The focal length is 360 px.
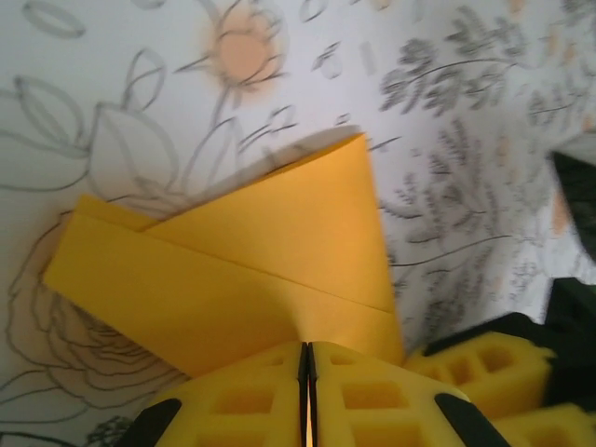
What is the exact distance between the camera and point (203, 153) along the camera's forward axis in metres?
0.074

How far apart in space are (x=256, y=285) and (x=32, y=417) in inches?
1.79

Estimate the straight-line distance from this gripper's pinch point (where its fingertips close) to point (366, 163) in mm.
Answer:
55

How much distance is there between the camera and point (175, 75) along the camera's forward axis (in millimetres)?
68

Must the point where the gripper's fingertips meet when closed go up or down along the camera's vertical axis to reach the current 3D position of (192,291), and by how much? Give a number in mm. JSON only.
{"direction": "up", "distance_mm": 21}

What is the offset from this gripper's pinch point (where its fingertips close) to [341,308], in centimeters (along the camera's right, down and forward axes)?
(1.0, -1.0, 0.9)

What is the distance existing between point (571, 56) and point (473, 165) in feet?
0.395

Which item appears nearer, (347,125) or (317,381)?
(317,381)

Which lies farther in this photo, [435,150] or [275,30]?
[435,150]

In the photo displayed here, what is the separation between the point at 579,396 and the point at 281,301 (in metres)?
0.096

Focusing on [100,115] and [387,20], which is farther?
[387,20]

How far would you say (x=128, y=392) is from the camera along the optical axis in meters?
0.072

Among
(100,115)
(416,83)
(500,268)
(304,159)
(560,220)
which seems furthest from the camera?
(560,220)

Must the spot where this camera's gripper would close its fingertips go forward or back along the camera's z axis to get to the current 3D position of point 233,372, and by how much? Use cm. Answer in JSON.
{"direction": "back", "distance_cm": 2.1}

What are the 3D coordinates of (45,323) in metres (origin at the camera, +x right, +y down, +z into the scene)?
(-0.043, 0.017, 0.061)

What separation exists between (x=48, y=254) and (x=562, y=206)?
275 millimetres

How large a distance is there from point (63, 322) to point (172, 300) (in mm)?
18

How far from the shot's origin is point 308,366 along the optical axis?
0.083 m

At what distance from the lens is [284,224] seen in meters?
0.086

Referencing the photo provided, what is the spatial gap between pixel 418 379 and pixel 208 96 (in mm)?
69

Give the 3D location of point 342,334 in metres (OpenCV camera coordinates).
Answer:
(0.012, 0.032, 0.105)

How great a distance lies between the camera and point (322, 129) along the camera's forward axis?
9.3cm

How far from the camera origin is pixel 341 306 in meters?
0.103

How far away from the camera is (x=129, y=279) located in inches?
2.59

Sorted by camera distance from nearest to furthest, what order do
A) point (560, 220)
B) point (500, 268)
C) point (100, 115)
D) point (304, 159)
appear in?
point (100, 115) < point (304, 159) < point (500, 268) < point (560, 220)

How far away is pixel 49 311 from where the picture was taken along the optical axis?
6.1cm

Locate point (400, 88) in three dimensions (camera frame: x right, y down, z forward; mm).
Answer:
(31, -42, 111)
